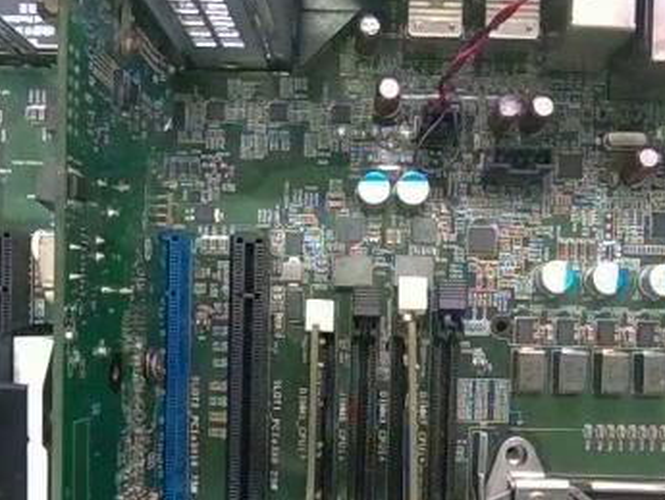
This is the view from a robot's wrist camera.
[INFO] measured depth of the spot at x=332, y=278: 7 in.
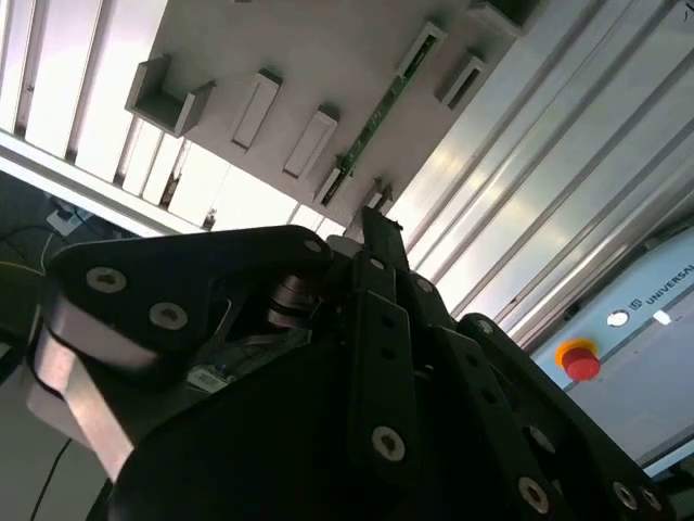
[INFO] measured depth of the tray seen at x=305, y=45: 11 in.
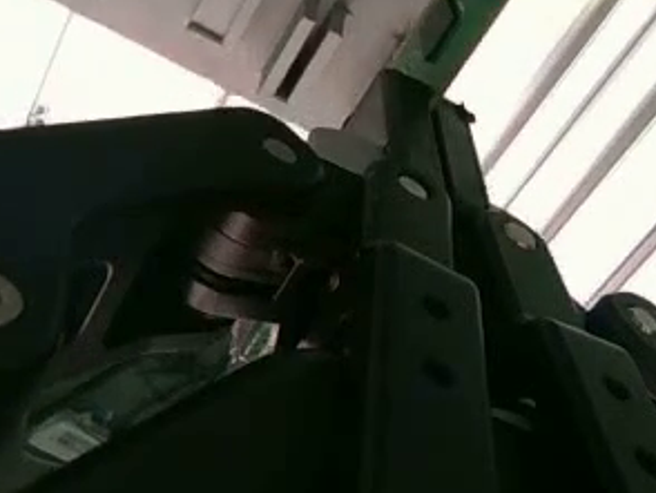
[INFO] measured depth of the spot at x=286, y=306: 5 in.
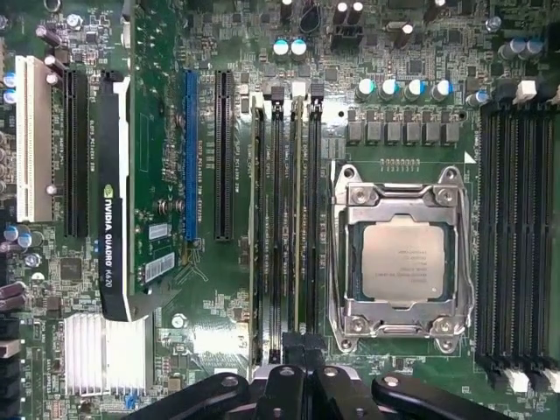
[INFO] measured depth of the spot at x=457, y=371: 7 in.
